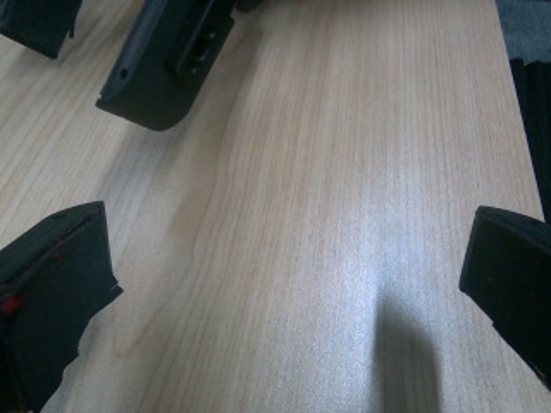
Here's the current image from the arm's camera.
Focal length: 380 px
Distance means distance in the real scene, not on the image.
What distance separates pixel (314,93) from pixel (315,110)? 10 mm
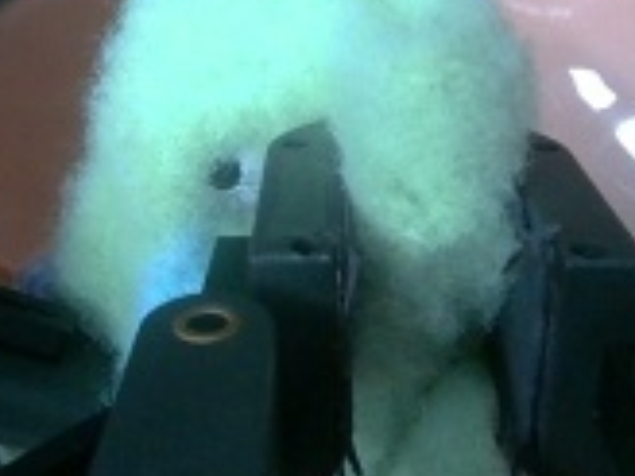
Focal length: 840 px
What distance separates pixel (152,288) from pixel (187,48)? 26 mm
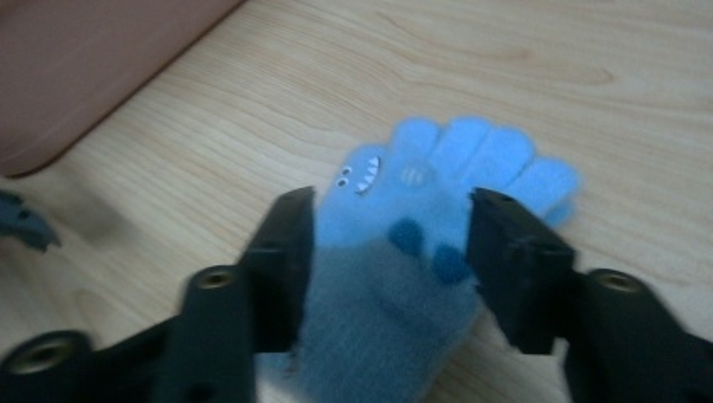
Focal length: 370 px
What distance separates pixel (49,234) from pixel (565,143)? 218 mm
